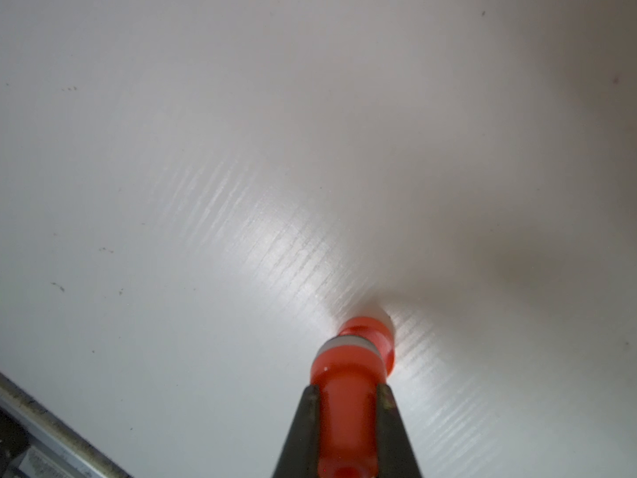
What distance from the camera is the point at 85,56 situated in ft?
0.401

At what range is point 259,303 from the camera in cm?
13.2

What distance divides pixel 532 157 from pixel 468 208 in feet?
0.086

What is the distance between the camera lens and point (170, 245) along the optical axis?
13.4 centimetres

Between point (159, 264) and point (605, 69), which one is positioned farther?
point (159, 264)

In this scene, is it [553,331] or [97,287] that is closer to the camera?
[553,331]

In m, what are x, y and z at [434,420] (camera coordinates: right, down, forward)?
(0.052, 0.075, 0.128)

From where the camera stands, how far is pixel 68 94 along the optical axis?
0.419 ft

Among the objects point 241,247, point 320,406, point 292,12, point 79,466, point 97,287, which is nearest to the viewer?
point 320,406

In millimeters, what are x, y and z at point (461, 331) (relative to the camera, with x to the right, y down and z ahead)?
(59, 35, 116)

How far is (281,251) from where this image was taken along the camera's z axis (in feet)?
0.407

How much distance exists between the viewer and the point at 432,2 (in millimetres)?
93

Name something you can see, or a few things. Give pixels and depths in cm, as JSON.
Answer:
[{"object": "red stamp", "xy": [352, 362], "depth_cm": 8.9}]

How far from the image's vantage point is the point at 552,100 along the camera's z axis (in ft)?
0.301

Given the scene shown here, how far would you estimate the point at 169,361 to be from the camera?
14.9 cm

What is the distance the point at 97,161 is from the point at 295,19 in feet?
0.317

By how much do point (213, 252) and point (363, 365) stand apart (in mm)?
77

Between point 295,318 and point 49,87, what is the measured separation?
0.131 metres
